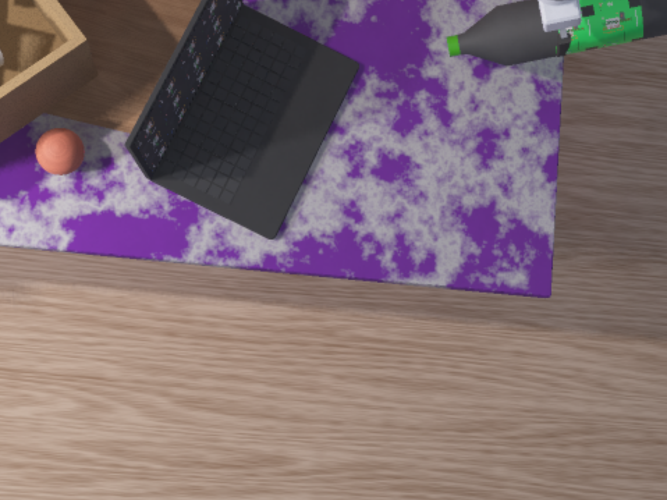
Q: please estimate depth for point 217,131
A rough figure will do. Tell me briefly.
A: About 153 centimetres.
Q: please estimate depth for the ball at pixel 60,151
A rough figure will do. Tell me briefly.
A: About 145 centimetres.
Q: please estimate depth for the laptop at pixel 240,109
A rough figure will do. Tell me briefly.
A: About 154 centimetres.
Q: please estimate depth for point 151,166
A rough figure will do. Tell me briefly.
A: About 148 centimetres.
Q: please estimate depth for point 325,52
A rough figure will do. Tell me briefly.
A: About 157 centimetres.
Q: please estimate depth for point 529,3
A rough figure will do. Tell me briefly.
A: About 148 centimetres.
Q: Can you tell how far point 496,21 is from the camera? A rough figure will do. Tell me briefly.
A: I'd estimate 148 centimetres.
